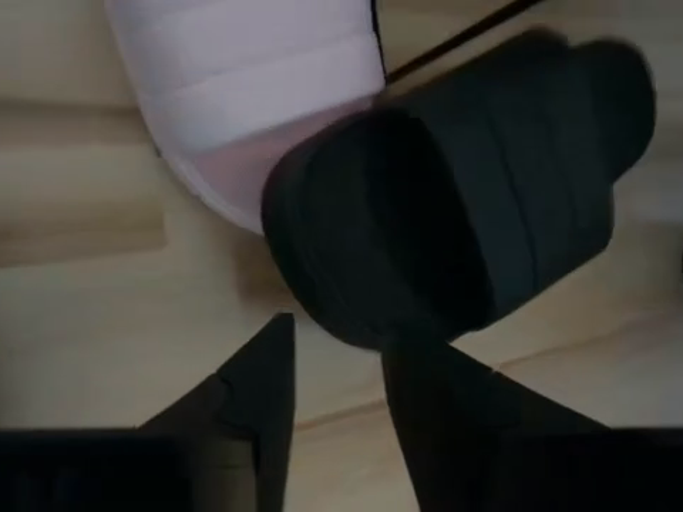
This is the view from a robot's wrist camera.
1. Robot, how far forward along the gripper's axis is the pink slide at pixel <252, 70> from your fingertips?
8.7 cm
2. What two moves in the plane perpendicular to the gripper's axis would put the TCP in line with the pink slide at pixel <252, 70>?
left: 2.7 cm, up: 6.3 cm
